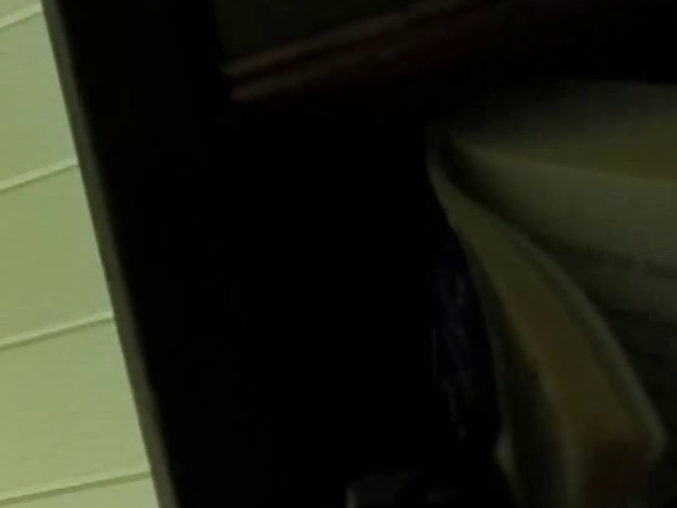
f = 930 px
Query: Which one's nearer, point (624,479) or point (88,161)?
Result: Point (624,479) sits closer.
Query: is point (438,28) more distant from the lens than point (9,441)
Result: nope
Query: How far back from the lens is point (76,446)?
Result: About 469 millimeters from the camera.
